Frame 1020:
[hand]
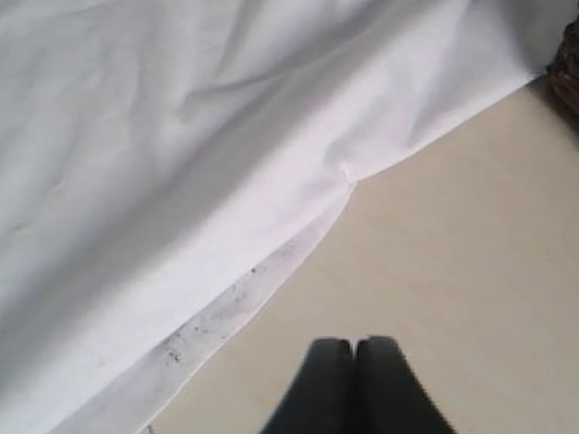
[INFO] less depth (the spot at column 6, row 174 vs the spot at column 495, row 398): The spot at column 495, row 398
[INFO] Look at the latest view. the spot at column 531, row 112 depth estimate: 35.7 centimeters
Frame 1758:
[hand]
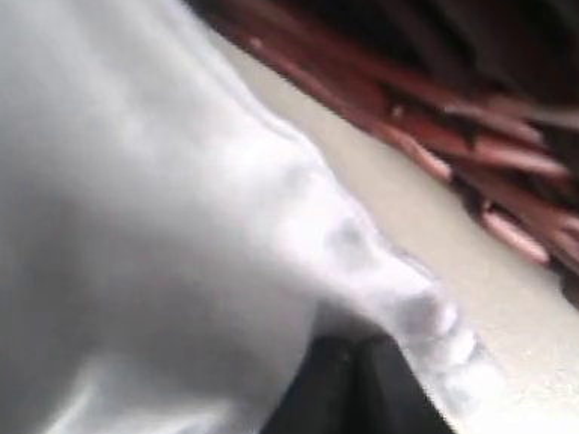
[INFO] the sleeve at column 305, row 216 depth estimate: 11.7 centimeters
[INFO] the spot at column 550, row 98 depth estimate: 6.2 centimeters
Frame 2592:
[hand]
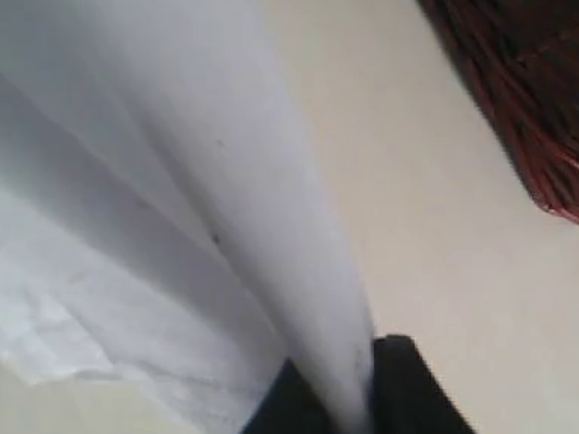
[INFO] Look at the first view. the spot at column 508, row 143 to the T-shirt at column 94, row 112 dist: 20.3 centimeters
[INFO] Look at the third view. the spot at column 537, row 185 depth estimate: 40.0 centimeters
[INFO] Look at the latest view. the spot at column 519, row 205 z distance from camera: 40.5 centimeters
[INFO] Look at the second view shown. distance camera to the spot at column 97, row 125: 10.2 centimeters
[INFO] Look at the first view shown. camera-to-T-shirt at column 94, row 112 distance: 37.1 centimeters
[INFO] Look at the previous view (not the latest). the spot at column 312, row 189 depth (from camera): 11.7 centimeters
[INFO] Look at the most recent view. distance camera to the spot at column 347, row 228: 37.2 centimeters
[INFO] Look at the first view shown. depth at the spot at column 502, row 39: 37.4 centimeters
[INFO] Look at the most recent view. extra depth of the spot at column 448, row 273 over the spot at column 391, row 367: 28.1 centimeters
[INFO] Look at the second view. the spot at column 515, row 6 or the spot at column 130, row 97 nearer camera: The spot at column 515, row 6
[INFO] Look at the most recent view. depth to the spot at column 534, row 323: 39.4 centimeters
